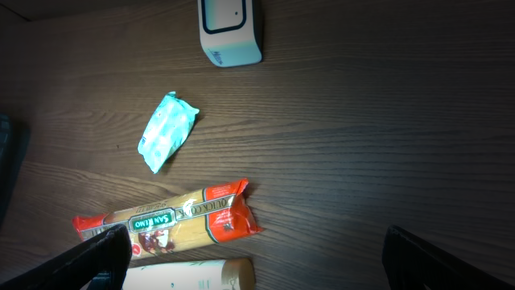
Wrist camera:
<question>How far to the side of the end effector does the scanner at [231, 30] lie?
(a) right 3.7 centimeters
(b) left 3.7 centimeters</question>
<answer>(b)</answer>
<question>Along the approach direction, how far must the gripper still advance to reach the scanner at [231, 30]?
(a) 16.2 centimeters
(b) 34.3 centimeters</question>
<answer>(b)</answer>
